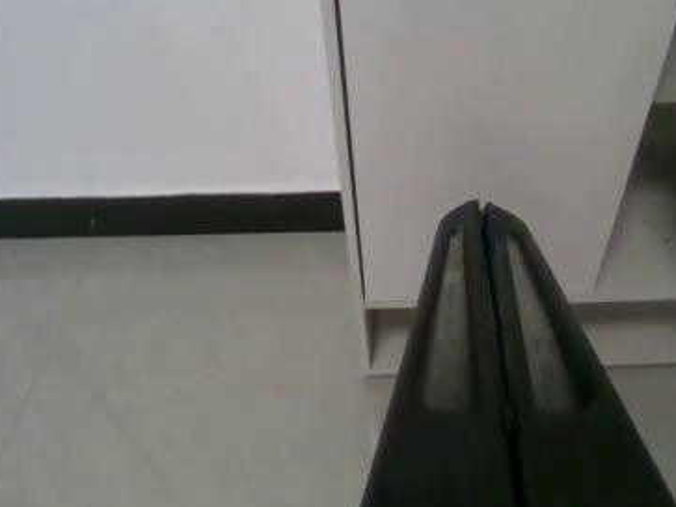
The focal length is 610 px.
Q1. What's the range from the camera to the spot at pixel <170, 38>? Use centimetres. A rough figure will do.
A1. about 60 centimetres

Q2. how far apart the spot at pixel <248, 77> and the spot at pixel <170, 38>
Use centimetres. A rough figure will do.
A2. about 8 centimetres

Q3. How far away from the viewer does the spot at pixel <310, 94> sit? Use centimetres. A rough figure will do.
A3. about 63 centimetres

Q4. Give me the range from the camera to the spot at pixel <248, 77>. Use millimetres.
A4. about 621 millimetres

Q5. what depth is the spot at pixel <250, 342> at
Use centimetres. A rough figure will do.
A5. about 65 centimetres

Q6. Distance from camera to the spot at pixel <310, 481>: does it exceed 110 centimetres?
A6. no

